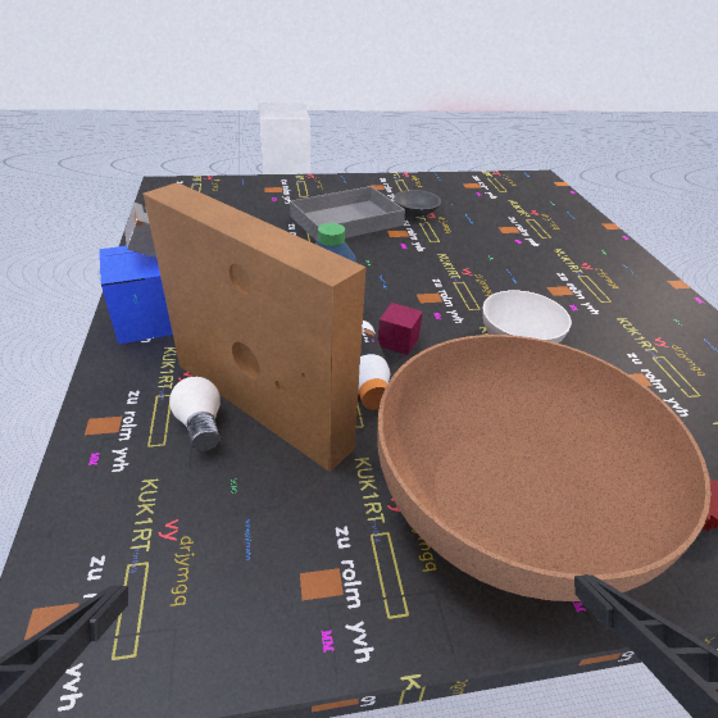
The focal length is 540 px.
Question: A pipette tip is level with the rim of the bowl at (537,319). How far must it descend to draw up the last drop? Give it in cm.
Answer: 3.4

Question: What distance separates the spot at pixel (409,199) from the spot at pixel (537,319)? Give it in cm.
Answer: 37.9

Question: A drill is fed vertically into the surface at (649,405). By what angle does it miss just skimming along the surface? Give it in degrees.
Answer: 3

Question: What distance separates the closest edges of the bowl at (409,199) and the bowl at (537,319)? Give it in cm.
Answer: 27.7

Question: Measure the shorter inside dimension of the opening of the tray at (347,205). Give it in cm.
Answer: 10.2

